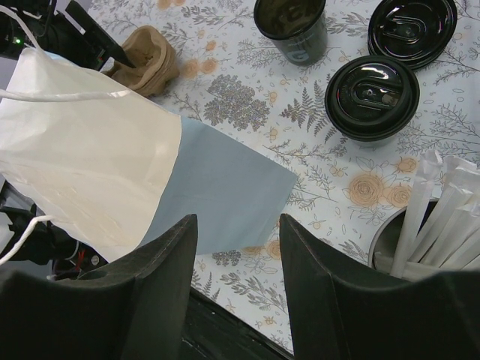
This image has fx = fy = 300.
Determine if the black coffee cup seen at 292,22 sits right or left of the bag seen at 110,164 in the picture.
=> right
Left or right: in which direction does the black lid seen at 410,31 need to move to be horizontally centred, with the camera kept still?
=> left
The bag seen at 110,164 stays where it is. Does the black coffee cup need to move up or down in the image to get there?
=> down
If the black lid were pushed to the bag seen at 110,164, would it move closer to the viewer or farther from the viewer?
=> closer
hey, quick one: if someone slid the bag seen at 110,164 over to the black coffee cup, would it be getting closer to the camera or farther from it?
=> farther
